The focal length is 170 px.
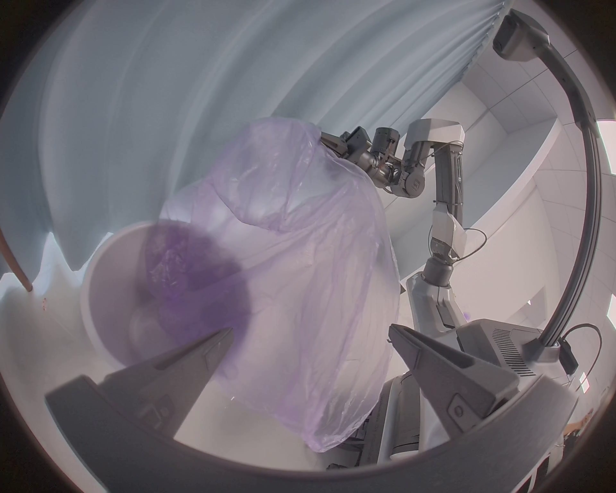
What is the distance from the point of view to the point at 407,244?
1906 mm

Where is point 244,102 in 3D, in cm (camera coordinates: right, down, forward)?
(-13.5, -30.2, 26.6)

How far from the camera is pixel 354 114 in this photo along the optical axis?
0.597 metres

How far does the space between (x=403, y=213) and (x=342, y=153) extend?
223.2 cm

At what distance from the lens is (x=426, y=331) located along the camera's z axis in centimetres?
26.2

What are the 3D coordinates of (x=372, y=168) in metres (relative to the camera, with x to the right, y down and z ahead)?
(0.118, -0.144, 0.278)

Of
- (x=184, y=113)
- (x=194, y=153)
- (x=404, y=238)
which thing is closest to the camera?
(x=184, y=113)

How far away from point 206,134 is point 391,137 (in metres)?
0.391

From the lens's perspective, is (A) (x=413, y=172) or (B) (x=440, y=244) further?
(B) (x=440, y=244)

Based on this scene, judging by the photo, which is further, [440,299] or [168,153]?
[440,299]

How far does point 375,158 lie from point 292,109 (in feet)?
1.056

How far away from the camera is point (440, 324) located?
0.268 metres

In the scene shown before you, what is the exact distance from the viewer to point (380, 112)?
739 mm

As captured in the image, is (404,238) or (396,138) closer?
(396,138)

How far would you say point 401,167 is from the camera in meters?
0.290

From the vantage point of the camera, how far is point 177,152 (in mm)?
211

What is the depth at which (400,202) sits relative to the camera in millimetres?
2059

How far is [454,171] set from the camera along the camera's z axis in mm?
277

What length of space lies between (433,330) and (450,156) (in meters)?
0.366

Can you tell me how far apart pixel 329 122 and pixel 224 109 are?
1.458 feet

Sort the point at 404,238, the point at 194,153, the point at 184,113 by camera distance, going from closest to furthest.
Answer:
1. the point at 184,113
2. the point at 194,153
3. the point at 404,238

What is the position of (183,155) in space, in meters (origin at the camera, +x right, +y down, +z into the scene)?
(-0.290, -0.211, 0.298)

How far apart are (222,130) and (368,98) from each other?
2.080ft
